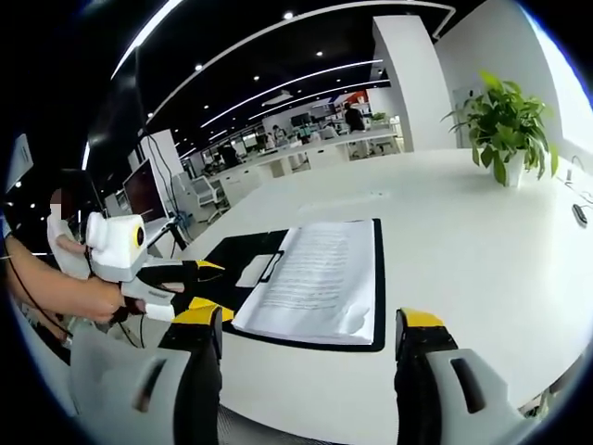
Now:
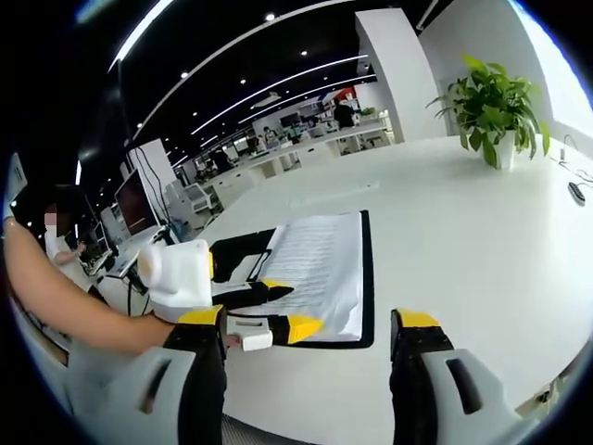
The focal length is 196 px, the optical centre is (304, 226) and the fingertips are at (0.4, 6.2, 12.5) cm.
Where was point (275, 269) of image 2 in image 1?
[288, 270]
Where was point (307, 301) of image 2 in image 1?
[320, 304]
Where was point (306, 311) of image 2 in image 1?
[319, 314]
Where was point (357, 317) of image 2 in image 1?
[369, 322]
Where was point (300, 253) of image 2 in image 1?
[314, 257]
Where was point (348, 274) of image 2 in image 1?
[361, 280]
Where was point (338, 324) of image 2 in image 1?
[351, 328]
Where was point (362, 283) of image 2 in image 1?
[374, 289]
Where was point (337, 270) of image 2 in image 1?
[350, 275]
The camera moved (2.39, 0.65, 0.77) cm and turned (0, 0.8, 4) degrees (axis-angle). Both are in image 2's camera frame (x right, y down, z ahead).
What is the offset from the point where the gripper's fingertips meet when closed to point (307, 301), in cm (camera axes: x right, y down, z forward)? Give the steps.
In image 1: (320, 304)
Lens distortion: too large to triangulate
Estimated depth ≈ 25.8 cm
Right of the camera ≈ 0.4 cm
Down from the camera ≈ 10.4 cm
Offset = (right, down, depth) - fingertips = (0.4, 10.4, 25.8) - (0.4, 6.2, 12.5) = (0.0, 4.2, 13.3) cm
Between the fingers? no
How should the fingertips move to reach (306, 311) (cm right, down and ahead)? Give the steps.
In image 1: (319, 314)
Lens distortion: too large to triangulate
Estimated depth ≈ 24.2 cm
Right of the camera ≈ 0.2 cm
Down from the camera ≈ 11.1 cm
Offset = (right, down, depth) - fingertips = (0.2, 11.1, 24.2) - (0.4, 6.2, 12.5) = (-0.2, 4.9, 11.7) cm
Between the fingers? no
